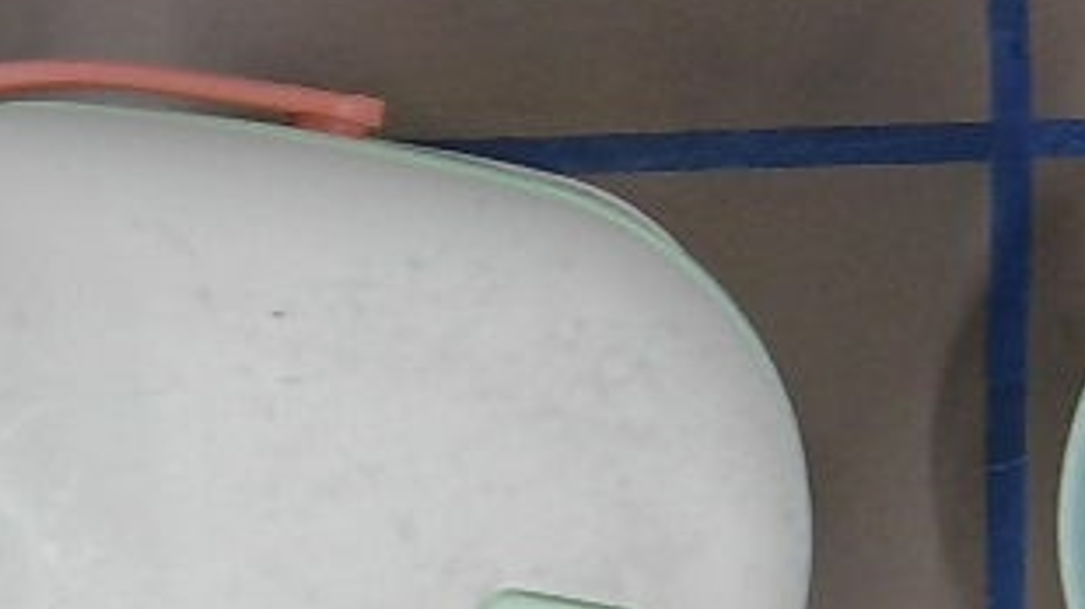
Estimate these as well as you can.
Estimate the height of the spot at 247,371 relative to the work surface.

approximately 18 cm

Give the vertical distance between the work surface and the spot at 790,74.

approximately 0 cm

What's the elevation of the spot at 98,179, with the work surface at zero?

approximately 18 cm

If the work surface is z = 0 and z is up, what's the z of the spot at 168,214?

approximately 18 cm

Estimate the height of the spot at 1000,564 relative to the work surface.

approximately 0 cm

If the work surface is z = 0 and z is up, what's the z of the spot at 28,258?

approximately 18 cm

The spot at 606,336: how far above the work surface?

approximately 18 cm

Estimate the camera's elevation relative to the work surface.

approximately 43 cm

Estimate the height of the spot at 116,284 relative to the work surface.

approximately 18 cm

